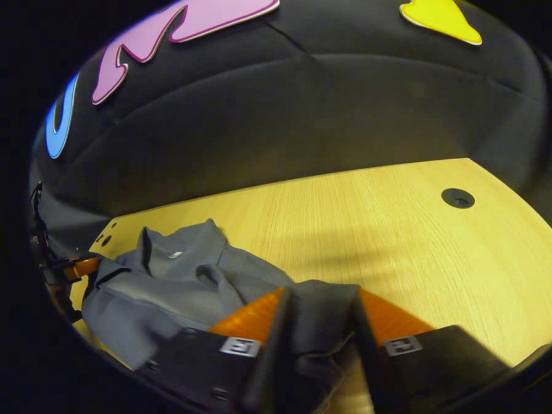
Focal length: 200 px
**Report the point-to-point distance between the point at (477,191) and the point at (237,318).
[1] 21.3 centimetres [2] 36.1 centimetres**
2

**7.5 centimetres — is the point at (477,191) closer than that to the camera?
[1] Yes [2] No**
2

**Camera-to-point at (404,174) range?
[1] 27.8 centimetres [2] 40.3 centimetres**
1

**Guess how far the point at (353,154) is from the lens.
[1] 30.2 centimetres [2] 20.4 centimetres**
1

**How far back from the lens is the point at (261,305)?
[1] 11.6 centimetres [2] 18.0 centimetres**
1

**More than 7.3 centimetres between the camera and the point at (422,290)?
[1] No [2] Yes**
2

